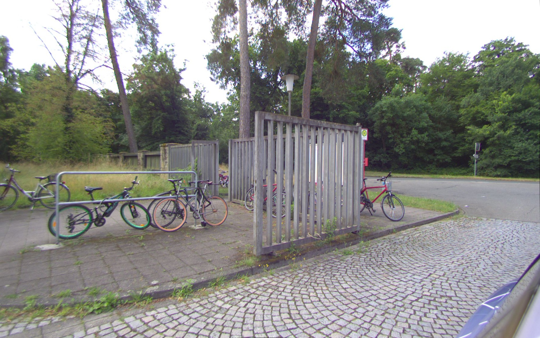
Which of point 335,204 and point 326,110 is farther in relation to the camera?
point 326,110

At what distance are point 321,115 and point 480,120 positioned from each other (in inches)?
912

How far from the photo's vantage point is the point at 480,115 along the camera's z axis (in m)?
36.3

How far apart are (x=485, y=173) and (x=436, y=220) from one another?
3745 centimetres

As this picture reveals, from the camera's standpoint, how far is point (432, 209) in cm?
938

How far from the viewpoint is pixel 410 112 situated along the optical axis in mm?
36914

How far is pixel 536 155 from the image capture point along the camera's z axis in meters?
32.2

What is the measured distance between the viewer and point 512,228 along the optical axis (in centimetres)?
716

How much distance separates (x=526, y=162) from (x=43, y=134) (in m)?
50.7

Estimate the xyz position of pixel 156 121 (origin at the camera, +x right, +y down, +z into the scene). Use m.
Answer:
(-17.46, -6.72, 44.21)

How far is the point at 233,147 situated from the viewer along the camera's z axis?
956 cm

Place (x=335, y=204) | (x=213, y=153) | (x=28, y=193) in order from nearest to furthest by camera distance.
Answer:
(x=335, y=204), (x=28, y=193), (x=213, y=153)

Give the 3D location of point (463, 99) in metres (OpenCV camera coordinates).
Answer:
(29.69, -9.69, 42.14)

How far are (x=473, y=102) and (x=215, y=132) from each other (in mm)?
38120

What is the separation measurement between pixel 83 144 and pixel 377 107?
3413cm

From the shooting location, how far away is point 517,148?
33.5 meters

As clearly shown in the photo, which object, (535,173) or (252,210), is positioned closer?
(252,210)

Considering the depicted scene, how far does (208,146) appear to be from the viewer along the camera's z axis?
11153 mm

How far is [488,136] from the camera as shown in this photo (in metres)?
39.6

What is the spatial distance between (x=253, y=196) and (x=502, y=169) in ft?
132

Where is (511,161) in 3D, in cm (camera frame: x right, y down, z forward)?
(3024, -55, 3445)

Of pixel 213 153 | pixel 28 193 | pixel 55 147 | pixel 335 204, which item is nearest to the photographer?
pixel 335 204

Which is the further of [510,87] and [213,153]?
[510,87]
